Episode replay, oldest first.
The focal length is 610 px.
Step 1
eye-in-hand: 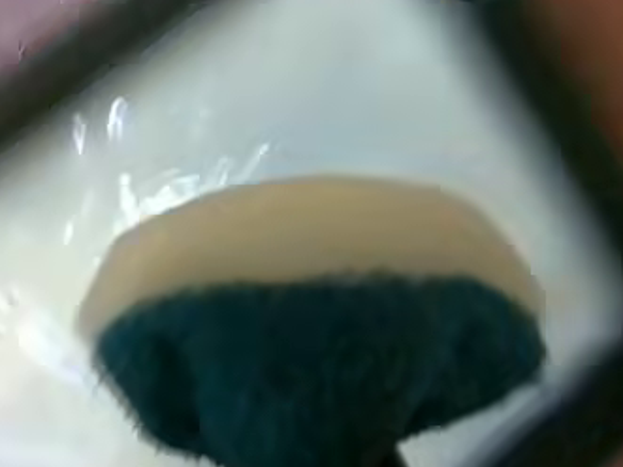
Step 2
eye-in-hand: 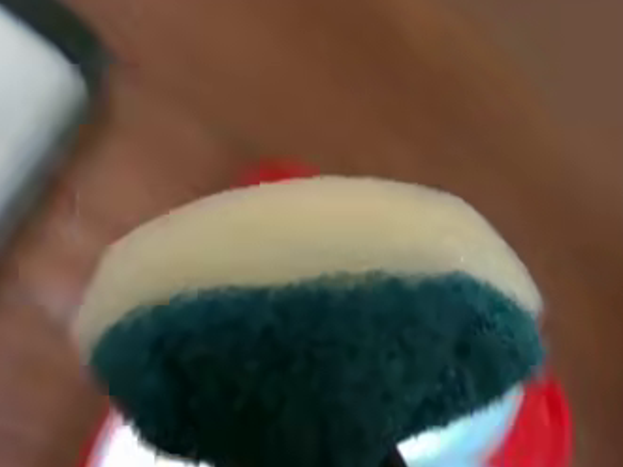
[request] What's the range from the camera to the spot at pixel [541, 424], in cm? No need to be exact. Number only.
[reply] 57
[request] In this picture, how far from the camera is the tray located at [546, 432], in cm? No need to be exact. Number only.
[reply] 57
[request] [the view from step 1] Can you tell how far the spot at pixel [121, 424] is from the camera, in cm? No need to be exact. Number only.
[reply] 19
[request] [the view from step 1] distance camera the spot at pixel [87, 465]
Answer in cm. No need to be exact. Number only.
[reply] 19
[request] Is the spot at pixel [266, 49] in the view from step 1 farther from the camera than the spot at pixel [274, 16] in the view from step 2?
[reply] Nope
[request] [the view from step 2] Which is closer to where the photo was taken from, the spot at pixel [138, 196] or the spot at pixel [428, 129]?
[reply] spot at pixel [138, 196]
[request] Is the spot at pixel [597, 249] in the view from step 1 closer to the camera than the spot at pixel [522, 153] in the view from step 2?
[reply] Yep
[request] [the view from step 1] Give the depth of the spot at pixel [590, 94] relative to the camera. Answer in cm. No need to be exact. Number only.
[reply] 23
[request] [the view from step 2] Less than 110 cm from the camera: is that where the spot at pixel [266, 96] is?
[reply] Yep
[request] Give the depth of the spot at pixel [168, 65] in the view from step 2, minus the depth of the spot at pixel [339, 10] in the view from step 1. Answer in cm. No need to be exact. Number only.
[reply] 20
